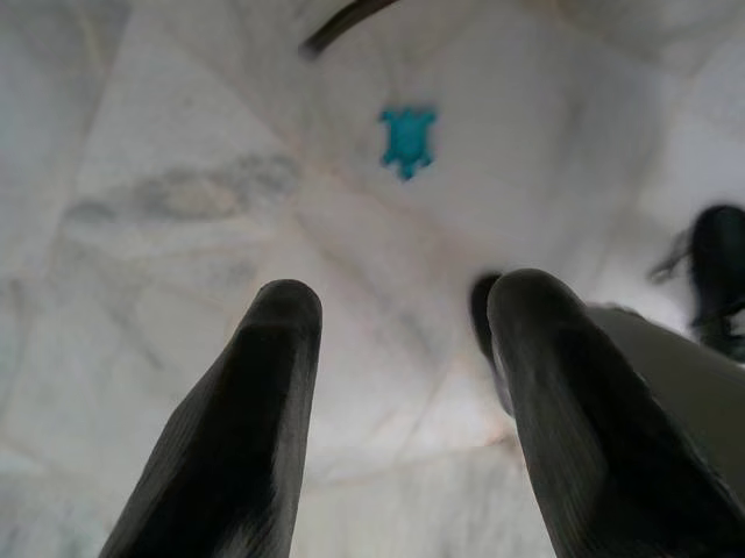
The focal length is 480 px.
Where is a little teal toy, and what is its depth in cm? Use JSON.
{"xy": [409, 140], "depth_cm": 59.6}
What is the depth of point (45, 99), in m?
0.741
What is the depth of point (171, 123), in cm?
66.6
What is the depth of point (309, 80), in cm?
62.5
